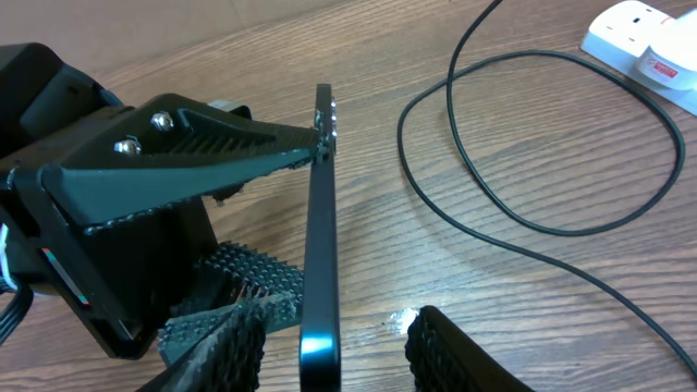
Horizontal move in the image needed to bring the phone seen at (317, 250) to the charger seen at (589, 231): right.
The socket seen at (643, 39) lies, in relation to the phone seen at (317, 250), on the right side of it in the image.
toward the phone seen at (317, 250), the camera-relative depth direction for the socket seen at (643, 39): closer
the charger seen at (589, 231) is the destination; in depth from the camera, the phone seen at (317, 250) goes farther
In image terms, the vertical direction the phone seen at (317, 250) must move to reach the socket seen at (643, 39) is up.
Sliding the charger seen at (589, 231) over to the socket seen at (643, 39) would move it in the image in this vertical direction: up.
